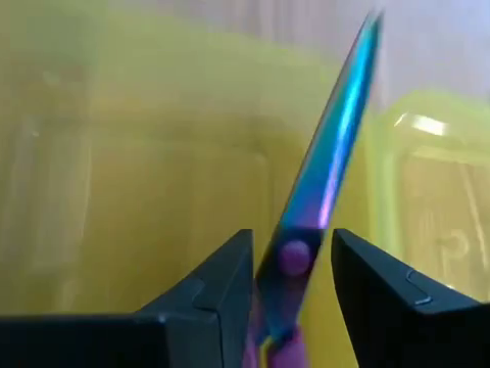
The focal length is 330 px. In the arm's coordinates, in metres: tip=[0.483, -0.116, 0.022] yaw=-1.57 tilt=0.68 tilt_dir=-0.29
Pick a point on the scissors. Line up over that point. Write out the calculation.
Scissors: pixel (322, 194)
Spot straight below the gripper: (293, 241)
Gap right in the image ≈ 0.006 m
Gap up in the image ≈ 0.013 m
Image right, in the arm's axes = (cos(yaw), sin(yaw)) = (cos(-1.57), sin(-1.57)) = (0.001, -1.000)
Image up, in the arm's axes = (-sin(yaw), cos(yaw)) = (1.000, 0.001)
Move = gap right * image right + gap up * image up = 0.006 * (0.001, -1.000) + 0.013 * (1.000, 0.001) = (0.013, -0.006) m
Target = tip + move = (0.483, -0.116) + (0.013, -0.006) = (0.496, -0.122) m
Length of the move = sqrt(0.013^2 + (-0.006)^2) = 0.014 m
Lined up already (within 0.02 m)? 0.014 < 0.02, so yes
